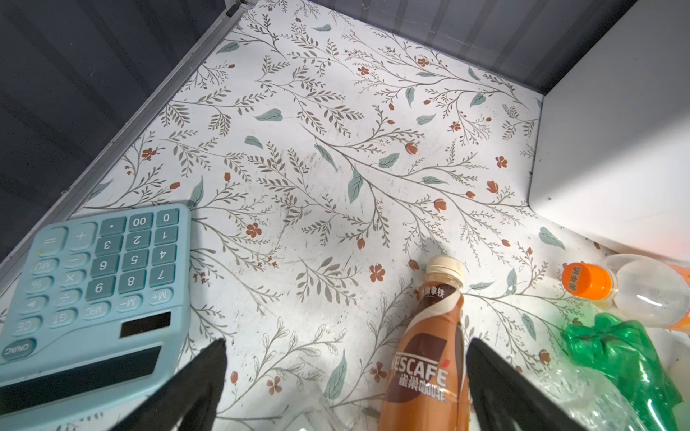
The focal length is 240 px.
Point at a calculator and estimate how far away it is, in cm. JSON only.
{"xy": [97, 327], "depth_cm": 17.5}
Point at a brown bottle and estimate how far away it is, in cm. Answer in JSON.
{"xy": [425, 400], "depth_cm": 16.1}
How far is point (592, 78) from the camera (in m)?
0.269
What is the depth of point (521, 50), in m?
0.358
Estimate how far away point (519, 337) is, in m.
0.233
